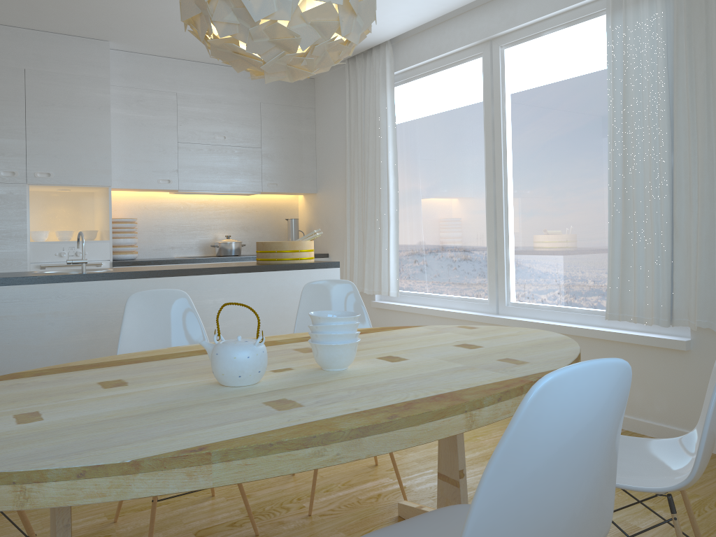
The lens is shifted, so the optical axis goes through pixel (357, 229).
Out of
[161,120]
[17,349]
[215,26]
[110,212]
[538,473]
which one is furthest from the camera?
[161,120]

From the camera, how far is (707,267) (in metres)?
2.97

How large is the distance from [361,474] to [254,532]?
0.70 metres

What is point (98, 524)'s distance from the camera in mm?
2429

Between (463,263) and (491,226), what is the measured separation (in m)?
0.43

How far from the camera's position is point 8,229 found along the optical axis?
4492mm

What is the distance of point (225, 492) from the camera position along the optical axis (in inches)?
106

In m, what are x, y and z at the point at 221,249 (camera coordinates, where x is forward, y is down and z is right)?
(5.78, 0.18, -1.28)

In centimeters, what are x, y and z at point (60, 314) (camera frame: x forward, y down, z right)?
(304, 42, -146)

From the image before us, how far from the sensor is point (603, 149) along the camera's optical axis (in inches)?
144

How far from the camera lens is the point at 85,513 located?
2.52 m

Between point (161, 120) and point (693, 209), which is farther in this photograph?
point (161, 120)

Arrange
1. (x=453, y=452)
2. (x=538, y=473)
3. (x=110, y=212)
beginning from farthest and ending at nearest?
1. (x=110, y=212)
2. (x=453, y=452)
3. (x=538, y=473)

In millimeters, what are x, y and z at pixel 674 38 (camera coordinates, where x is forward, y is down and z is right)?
(3126, -966, 1598)

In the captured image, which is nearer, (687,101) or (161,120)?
(687,101)

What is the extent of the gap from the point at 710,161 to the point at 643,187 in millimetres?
352

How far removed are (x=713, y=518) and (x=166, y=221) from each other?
4.75 m

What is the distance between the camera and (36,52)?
15.2 feet

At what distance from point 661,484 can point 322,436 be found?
3.04ft

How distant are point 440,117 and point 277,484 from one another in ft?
9.95

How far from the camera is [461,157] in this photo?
4624 millimetres

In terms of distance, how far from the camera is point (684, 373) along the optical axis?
317 centimetres

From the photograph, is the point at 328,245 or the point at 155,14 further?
the point at 328,245
